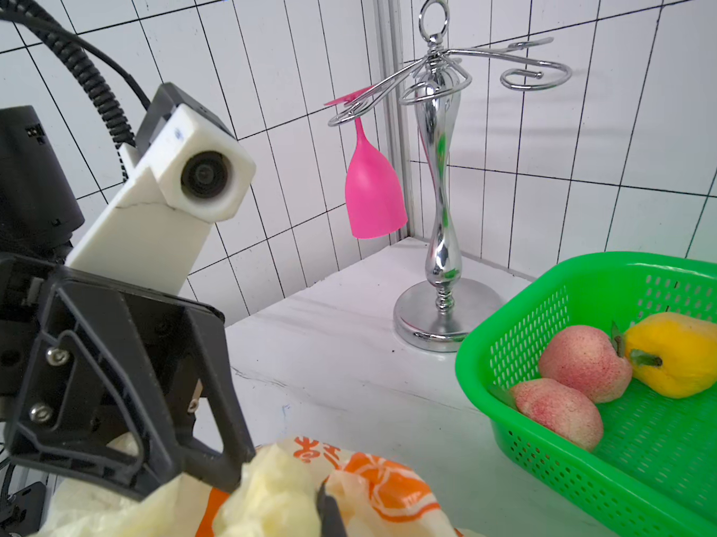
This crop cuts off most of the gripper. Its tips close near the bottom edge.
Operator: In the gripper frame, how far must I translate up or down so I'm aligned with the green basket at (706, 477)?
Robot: down: 15.1 centimeters
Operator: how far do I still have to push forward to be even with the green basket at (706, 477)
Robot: approx. 14.5 centimeters
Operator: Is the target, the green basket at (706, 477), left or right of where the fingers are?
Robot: right
